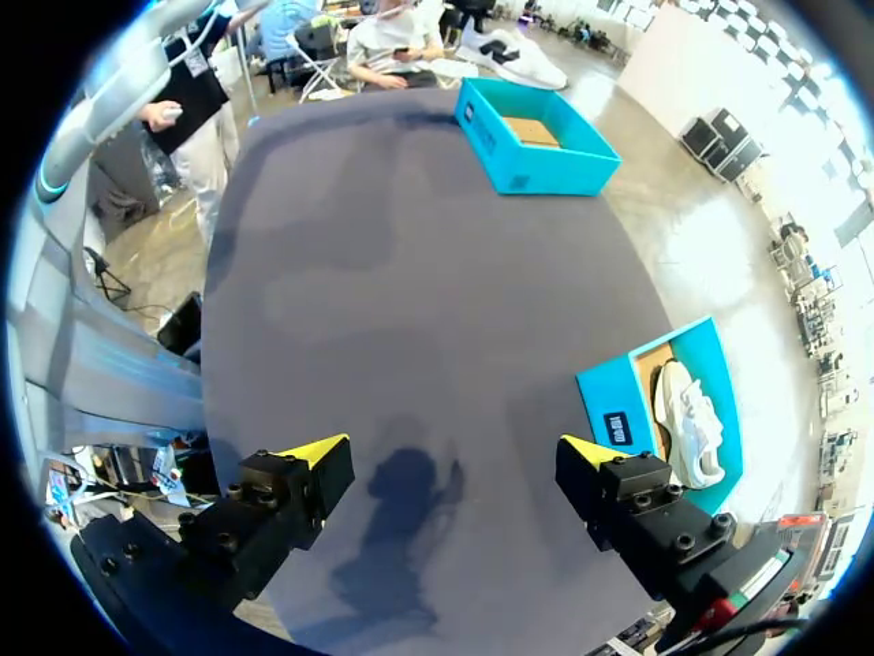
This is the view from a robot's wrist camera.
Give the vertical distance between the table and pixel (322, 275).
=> About 0.000 m
